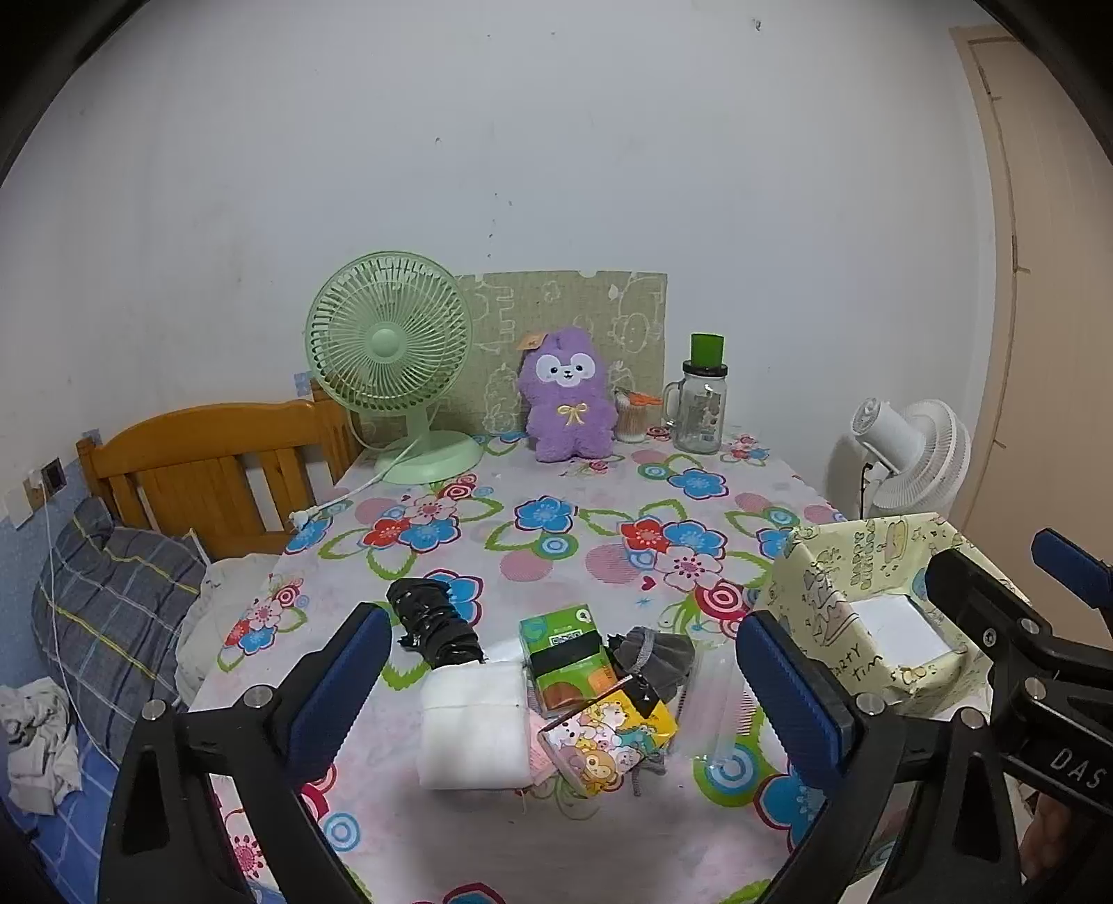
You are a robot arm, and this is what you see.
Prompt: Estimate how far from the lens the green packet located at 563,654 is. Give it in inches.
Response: 11.1 inches

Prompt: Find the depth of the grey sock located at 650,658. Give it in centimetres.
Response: 27.4 centimetres

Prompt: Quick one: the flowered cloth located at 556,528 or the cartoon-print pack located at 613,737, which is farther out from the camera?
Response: The flowered cloth

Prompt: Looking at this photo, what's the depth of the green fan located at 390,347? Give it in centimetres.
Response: 46.5 centimetres

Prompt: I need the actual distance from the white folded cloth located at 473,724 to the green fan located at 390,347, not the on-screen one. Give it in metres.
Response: 0.418 metres

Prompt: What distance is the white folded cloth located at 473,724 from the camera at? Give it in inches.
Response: 9.2 inches

